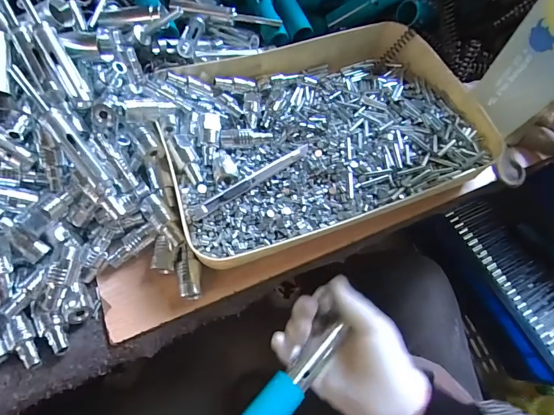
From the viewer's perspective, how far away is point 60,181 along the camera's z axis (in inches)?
11.52

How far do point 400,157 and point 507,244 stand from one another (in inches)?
18.05

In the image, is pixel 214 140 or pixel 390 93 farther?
pixel 390 93

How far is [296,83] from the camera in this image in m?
0.418

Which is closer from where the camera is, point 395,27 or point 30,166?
point 30,166

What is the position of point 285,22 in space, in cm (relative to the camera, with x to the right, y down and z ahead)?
(1.0, -23.0, 42.6)

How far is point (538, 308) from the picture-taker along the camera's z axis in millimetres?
632

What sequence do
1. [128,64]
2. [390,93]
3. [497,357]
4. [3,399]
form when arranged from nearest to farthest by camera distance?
1. [3,399]
2. [128,64]
3. [390,93]
4. [497,357]

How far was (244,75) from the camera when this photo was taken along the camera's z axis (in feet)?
1.296

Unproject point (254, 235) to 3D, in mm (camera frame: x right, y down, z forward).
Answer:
(-20, 25, 302)

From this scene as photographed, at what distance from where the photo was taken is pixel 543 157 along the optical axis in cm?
40.3

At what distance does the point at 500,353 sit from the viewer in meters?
0.605

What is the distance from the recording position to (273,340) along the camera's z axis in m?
0.306

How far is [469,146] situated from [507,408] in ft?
0.787

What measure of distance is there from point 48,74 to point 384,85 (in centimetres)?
35.2

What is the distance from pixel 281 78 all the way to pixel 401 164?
6.75 inches

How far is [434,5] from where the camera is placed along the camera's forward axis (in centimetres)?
40.8

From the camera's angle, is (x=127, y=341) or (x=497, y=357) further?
(x=497, y=357)

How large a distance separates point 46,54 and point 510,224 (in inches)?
29.50

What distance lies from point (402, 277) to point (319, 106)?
0.266 m

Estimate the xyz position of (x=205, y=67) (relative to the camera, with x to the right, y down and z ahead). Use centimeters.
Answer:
(-7.7, -15.2, 37.1)

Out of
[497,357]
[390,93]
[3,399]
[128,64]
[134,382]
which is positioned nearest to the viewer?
[3,399]

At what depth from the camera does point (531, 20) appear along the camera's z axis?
11.75 inches
